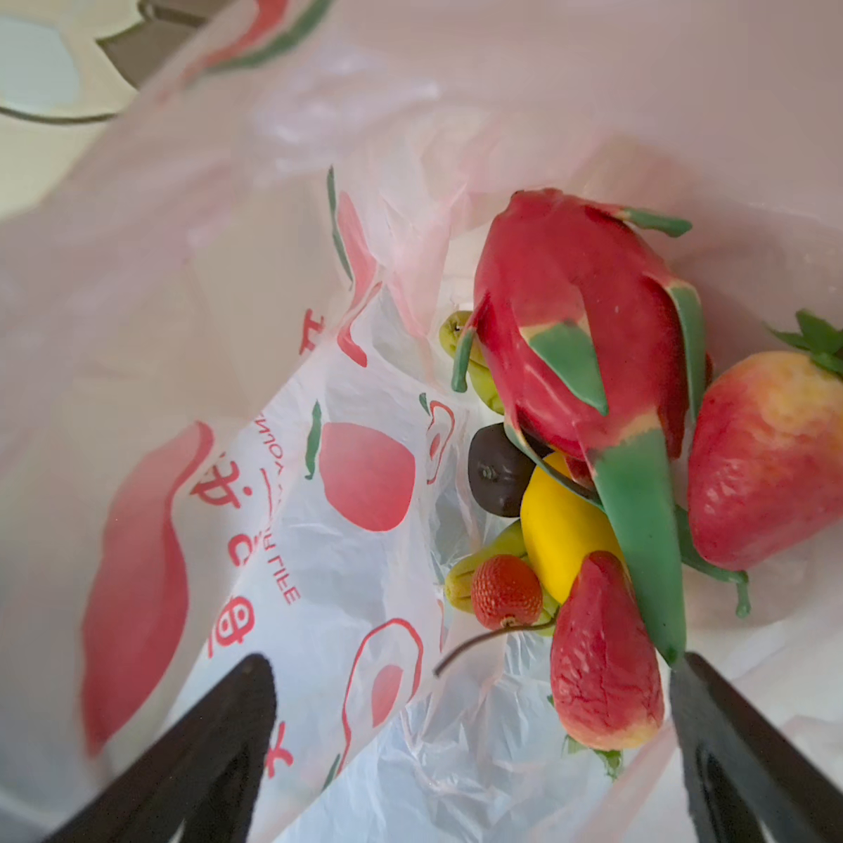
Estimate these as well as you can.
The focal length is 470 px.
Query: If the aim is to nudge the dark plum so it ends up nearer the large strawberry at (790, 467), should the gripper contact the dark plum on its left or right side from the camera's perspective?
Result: left
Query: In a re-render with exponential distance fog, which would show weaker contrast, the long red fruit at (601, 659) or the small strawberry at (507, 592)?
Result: the small strawberry
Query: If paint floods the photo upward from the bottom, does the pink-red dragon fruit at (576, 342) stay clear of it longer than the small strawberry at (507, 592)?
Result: yes
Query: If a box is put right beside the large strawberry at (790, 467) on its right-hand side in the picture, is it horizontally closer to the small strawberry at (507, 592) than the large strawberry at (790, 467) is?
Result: no
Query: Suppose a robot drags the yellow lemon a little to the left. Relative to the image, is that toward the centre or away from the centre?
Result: toward the centre
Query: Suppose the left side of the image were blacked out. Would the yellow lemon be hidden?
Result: no
